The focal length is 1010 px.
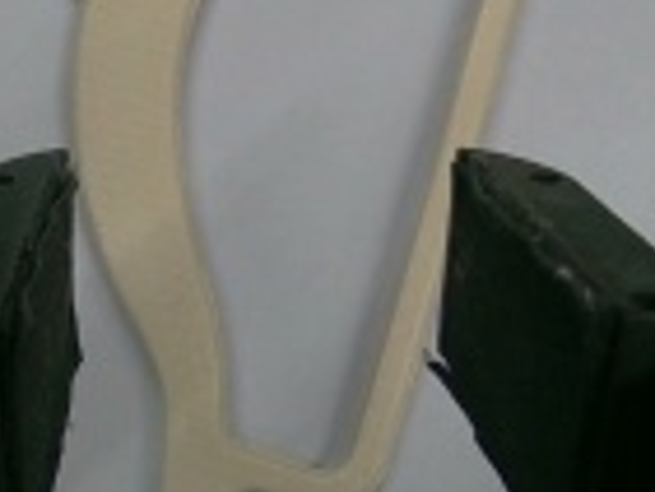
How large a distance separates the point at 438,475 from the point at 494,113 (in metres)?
0.06

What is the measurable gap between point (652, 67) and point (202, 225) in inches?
3.39

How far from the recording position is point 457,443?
171mm

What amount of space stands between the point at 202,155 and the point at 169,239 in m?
0.02

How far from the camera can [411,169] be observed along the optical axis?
0.583 feet

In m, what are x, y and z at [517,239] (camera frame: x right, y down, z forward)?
(0.017, -0.001, 0.096)

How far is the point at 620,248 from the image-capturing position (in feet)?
0.30

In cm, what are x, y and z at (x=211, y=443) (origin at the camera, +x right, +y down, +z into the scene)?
(-1.9, 3.2, 16.2)

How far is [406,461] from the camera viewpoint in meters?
0.17

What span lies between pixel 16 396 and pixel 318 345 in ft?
0.31

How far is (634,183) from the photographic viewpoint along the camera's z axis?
184 mm

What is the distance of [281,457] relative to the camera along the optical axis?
0.16 meters

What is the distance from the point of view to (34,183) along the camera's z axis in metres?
0.10

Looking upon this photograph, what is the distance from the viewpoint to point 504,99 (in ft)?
0.60

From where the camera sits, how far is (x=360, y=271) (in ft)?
0.57

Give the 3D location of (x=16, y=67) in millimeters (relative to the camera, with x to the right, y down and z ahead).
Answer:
(-54, -31, 169)

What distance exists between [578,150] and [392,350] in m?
0.05

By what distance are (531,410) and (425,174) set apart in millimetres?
88
